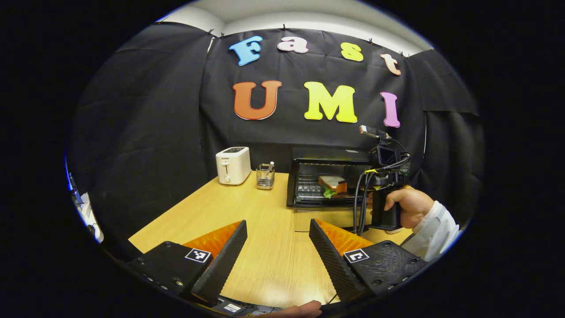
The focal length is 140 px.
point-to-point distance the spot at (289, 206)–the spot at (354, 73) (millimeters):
992
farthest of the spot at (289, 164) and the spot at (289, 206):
spot at (289, 164)
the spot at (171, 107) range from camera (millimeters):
532
